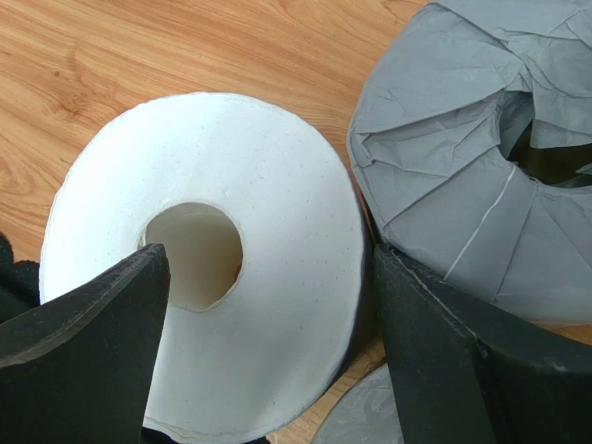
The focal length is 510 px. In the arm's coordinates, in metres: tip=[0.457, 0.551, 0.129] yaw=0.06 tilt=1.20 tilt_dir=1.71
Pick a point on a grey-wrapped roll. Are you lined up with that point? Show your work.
Grey-wrapped roll: at (590, 179)
Where the gripper would land if it went straight down: (271, 258)
Gap right in the picture ≈ 0.089 m
Gap up in the picture ≈ 0.017 m
Picture right, in the arm's axes = (cos(yaw), sin(yaw)) = (cos(0.06), sin(0.06)) = (0.998, 0.060)
Picture up, in the arm's axes = (-sin(yaw), cos(yaw)) = (-0.060, 0.998)
Move = gap right × picture right + gap up × picture up = 0.089 × (0.998, 0.060) + 0.017 × (-0.060, 0.998) = (0.088, 0.022) m
Goal = tip + move = (0.457, 0.551) + (0.088, 0.022) = (0.545, 0.573) m
Distance to move = √(0.088² + 0.022²) = 0.091 m
Lined up (within 0.02 m)? 0.091 ≥ 0.02, so no
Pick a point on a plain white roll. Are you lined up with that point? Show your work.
Plain white roll: at (285, 179)
Where the gripper would land if it went straight down: (271, 258)
Gap right in the picture ≈ 0.005 m
Gap up in the picture ≈ 0.025 m
Picture right, in the arm's axes = (cos(yaw), sin(yaw)) = (cos(0.06), sin(0.06)) = (0.998, 0.060)
Picture up, in the arm's axes = (-sin(yaw), cos(yaw)) = (-0.060, 0.998)
Move = gap right × picture right + gap up × picture up = 0.005 × (0.998, 0.060) + 0.025 × (-0.060, 0.998) = (0.003, 0.025) m
Goal = tip + move = (0.457, 0.551) + (0.003, 0.025) = (0.460, 0.576) m
Distance to move = √(0.003² + 0.025²) = 0.025 m
Lined up (within 0.02 m)? 0.025 ≥ 0.02, so no
